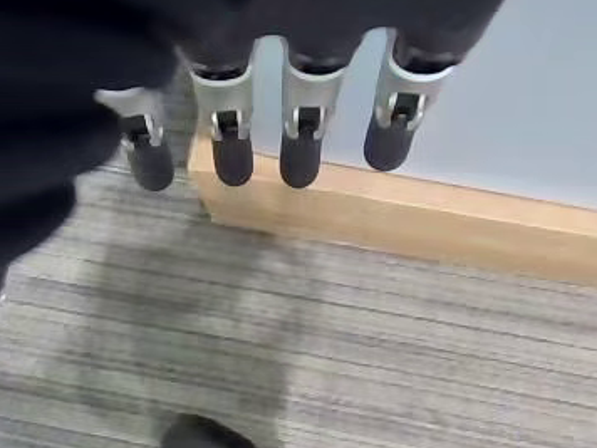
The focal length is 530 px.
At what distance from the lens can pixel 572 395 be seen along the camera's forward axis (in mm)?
673

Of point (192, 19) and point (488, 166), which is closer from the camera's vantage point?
point (192, 19)

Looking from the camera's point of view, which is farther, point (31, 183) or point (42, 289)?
point (42, 289)

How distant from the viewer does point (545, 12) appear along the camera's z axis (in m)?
0.229

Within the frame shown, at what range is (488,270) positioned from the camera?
696mm

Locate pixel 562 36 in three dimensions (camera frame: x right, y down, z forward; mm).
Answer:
(110, -79, 242)

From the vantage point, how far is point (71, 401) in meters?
0.594

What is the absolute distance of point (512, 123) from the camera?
0.329 m

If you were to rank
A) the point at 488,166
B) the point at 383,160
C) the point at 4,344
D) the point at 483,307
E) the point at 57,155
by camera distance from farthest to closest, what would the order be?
the point at 483,307
the point at 4,344
the point at 488,166
the point at 383,160
the point at 57,155

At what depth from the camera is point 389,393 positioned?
646 millimetres

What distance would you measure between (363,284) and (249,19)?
59.1cm

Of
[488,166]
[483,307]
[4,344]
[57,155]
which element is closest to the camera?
[57,155]

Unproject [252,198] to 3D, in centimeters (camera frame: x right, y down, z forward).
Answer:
(-4.6, -2.5, 51.5)

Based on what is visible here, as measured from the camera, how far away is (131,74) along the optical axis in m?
0.069

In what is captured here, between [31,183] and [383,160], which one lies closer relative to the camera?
[31,183]

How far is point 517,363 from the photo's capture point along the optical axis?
67.4cm

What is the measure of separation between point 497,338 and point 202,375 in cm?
35.8

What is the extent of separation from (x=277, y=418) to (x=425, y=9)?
0.591 m

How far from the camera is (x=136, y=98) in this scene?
0.157 m

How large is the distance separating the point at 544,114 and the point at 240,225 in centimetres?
39.9

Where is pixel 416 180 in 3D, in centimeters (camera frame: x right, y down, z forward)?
(9.3, -3.5, 44.1)

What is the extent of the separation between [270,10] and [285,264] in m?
0.575

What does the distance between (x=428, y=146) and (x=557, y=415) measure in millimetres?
449
